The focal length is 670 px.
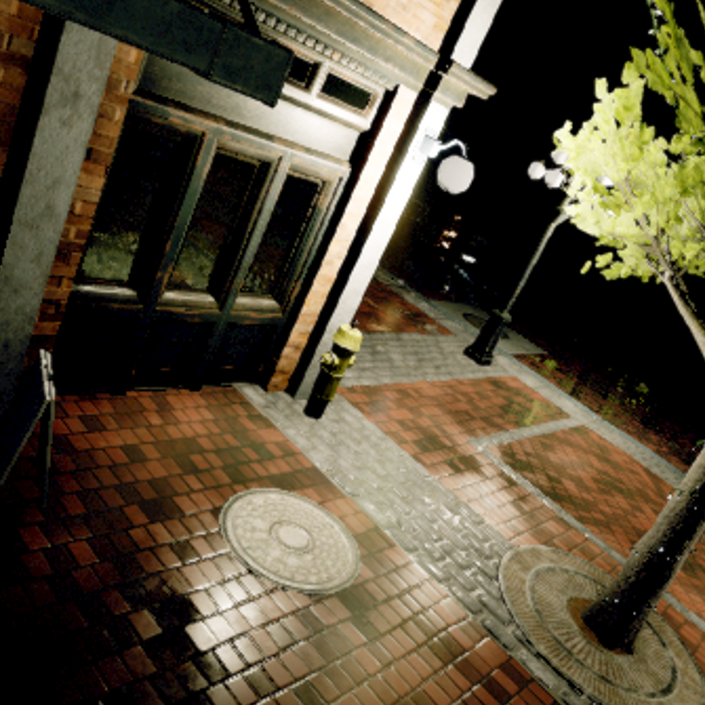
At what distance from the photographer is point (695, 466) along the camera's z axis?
482 centimetres

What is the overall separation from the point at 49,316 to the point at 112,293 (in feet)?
1.81

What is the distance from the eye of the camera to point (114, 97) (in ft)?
13.4

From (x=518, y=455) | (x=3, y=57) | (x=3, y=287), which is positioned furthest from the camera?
(x=518, y=455)

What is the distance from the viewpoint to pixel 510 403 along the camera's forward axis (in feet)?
31.4

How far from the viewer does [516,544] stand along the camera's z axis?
19.9 feet

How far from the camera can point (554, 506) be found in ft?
23.1

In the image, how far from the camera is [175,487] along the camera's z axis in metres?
4.79

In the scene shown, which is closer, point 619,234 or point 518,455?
point 619,234

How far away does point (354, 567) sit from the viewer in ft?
15.5

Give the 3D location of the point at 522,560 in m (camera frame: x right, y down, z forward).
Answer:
(1.49, 1.82, 5.77)

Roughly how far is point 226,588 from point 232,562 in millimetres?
233

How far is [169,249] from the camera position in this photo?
5.09m

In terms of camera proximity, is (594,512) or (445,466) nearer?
(445,466)

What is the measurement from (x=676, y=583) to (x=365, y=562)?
3756 millimetres

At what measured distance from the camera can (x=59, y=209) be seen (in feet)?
13.3

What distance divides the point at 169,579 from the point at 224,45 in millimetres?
3273

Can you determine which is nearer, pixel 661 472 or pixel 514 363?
pixel 661 472

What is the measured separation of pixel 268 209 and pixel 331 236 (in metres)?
0.73

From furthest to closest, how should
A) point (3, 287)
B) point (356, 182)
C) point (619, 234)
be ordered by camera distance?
1. point (356, 182)
2. point (619, 234)
3. point (3, 287)

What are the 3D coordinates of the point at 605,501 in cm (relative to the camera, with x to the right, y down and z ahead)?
(298, 177, 776)

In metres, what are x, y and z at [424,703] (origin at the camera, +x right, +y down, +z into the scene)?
(0.43, 2.08, 3.94)

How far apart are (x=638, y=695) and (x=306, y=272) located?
14.2 feet
